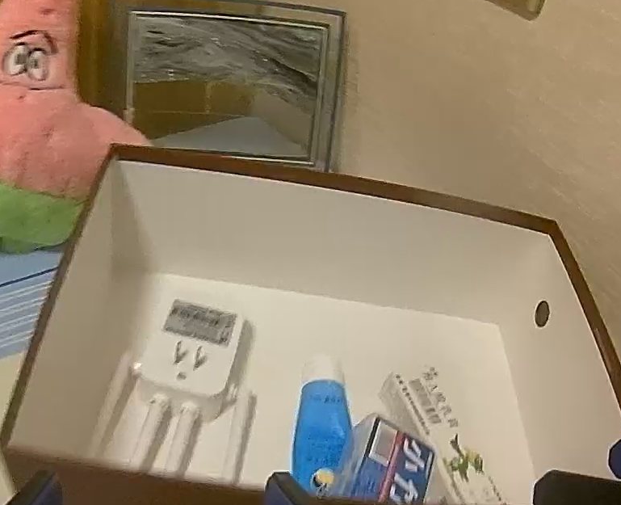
**If you stretched a string from the white plug adapter at pixel <193, 350> straight to the blue carton at pixel <395, 467>, how long would it be? [centimeters] Roughly is fine. Leave out the unit.**
15

**the depth at the plush toy at pixel <11, 124>? [centimeters] Roughly is fine. Leave out the unit.**
38

**the depth at the blue tube at pixel <322, 422>? [centimeters] Roughly is fine. Leave out the unit.**
37

**Looking at this photo, what's the depth of the box at pixel <576, 277>? [centimeters] Roughly is fine. Leave out the unit.**
41

